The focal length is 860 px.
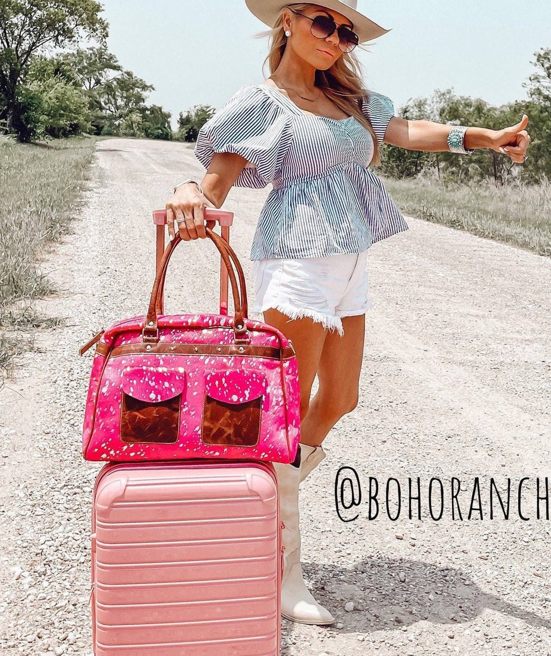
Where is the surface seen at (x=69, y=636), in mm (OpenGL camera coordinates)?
(-618, -928, -2607)

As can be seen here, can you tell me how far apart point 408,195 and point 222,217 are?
587 inches

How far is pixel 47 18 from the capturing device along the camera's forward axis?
41.7 meters

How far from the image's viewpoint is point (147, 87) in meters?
72.9

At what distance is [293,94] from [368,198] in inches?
15.8

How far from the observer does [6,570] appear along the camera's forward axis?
9.62ft

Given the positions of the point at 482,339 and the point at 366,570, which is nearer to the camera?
the point at 366,570

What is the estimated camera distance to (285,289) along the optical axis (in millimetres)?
2541

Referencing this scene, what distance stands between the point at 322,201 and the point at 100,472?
1.04 m

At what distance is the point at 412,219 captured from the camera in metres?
13.7

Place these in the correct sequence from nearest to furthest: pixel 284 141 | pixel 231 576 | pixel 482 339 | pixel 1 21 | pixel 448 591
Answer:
pixel 231 576, pixel 284 141, pixel 448 591, pixel 482 339, pixel 1 21

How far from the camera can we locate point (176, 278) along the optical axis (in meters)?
8.22

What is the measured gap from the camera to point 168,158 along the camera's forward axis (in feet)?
103

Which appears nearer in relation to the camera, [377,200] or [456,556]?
[377,200]

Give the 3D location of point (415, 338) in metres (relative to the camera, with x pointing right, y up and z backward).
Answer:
(1.03, -0.08, -6.34)

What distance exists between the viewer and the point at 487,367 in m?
5.64

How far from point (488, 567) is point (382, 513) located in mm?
564

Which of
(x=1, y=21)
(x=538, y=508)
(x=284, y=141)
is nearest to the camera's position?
(x=284, y=141)

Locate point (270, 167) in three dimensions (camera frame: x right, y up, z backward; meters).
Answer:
(-0.01, 0.47, -2.53)

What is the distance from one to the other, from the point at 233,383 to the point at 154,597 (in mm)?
539

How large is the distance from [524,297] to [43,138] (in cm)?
3867

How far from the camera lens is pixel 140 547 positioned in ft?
6.60

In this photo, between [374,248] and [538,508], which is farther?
[374,248]
